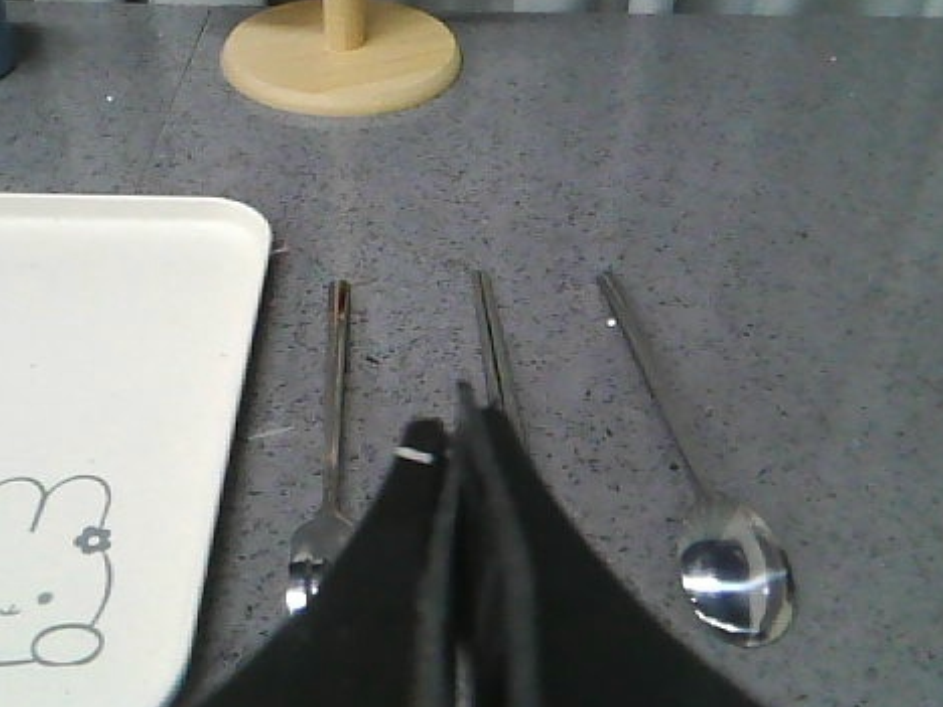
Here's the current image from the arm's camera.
Is the fork @ <321, 536> positioned to the left or right of the gripper in this frame? -> Left
How much distance separates the camera from the spoon @ <738, 585>? Give it in cm. -> 32.6 centimetres
How far off are the gripper fingertips from the plate @ <27, 363>? Give it in cm. -> 32.6 centimetres
sideways + vertical offset from gripper axis to the spoon @ <738, 585>
Give it in cm. -> 9.2 centimetres right / 15.5 centimetres down
Distance from the jaw tips to the fork @ <321, 536> along the approach axis? Give it in cm. -> 17.7 centimetres
